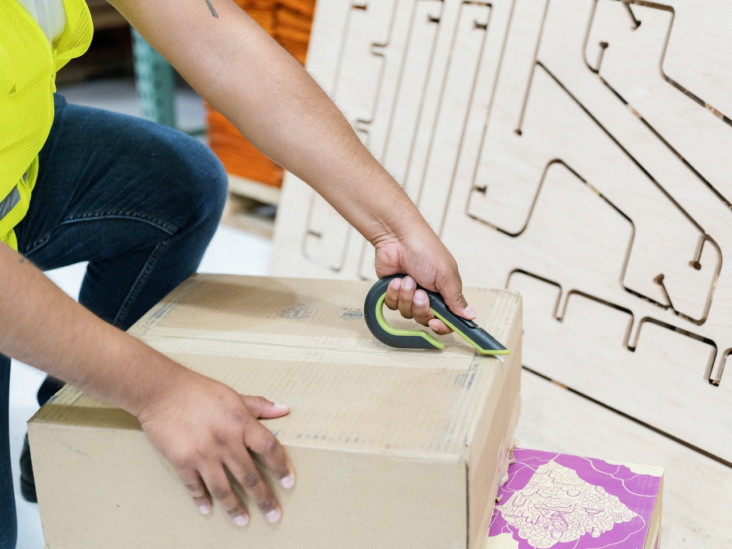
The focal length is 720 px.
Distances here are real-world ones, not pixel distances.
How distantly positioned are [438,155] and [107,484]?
88 centimetres

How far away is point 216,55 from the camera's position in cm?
83

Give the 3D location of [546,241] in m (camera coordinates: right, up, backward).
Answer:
(0.30, 0.05, -1.19)

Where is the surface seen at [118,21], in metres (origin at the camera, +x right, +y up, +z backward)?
(-1.17, 1.19, -3.37)

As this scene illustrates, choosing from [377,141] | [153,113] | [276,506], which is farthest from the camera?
[153,113]

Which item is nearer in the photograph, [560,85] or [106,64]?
[560,85]

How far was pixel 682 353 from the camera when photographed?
1.05m

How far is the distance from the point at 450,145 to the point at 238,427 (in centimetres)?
84

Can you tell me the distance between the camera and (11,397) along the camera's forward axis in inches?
50.8

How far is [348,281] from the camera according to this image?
948 millimetres

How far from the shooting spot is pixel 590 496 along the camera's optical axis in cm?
82

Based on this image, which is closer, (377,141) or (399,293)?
(399,293)

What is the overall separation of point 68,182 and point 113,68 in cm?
320

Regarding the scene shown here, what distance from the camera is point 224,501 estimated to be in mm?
619

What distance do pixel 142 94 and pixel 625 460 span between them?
1705 mm

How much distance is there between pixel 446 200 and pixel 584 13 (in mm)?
385

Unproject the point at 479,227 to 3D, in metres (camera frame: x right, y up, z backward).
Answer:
(0.20, 0.08, -1.28)

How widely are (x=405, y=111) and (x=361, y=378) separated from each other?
0.80 meters

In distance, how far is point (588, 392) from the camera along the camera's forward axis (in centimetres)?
115

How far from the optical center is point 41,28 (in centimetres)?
75

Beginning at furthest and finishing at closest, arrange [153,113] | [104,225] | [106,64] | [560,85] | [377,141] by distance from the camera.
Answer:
[106,64], [153,113], [377,141], [560,85], [104,225]

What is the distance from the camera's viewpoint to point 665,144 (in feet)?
3.48

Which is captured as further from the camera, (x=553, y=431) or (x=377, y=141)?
(x=377, y=141)
